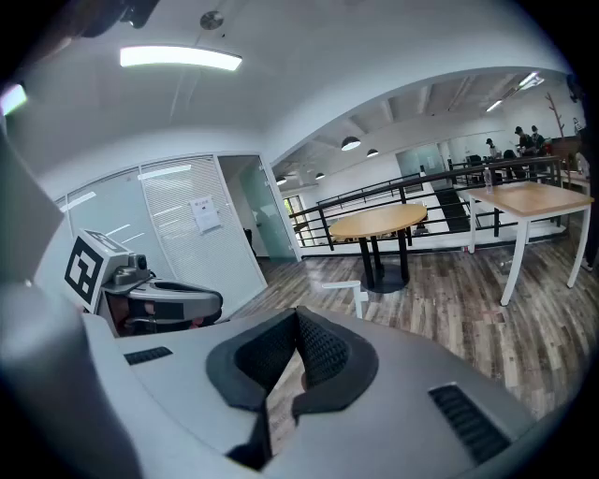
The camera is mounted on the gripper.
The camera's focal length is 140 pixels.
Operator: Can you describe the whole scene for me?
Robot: This is a fisheye view of a bright indoor office space, with a grey gripper and its black-padded jaws in the foreground. Two light wooden tables stand on a wood-look floor beside a black railing, and a few people are visible in the background on the right. On the left are glass partitions and another device carrying a black-and-white square marker.
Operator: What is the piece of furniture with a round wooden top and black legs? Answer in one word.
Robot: Table
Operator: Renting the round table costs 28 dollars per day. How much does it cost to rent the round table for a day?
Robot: 28 dollars
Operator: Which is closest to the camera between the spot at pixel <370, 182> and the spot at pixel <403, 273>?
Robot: Comparing the spot at pixel <370, 182> with the spot at pixel <403, 273>, the nearer to the camera is the spot at pixel <403, 273>.
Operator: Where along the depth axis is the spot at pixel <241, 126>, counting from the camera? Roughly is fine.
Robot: The distance from the camera to the spot at pixel <241, 126> is 2.3 m.
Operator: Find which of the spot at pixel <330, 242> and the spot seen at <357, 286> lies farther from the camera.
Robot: From the camera's viewpoint, the farther of the spot at pixel <330, 242> and the spot seen at <357, 286> is the spot at pixel <330, 242>.
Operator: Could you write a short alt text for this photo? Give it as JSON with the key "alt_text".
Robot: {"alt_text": "Wide-angle view past a gripper's jaws into a bright office with wooden tables, glass partitions and a black railing"}
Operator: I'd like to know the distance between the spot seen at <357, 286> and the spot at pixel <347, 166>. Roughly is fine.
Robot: The segment joining the spot seen at <357, 286> and the spot at pixel <347, 166> has a length of 7.7 m.
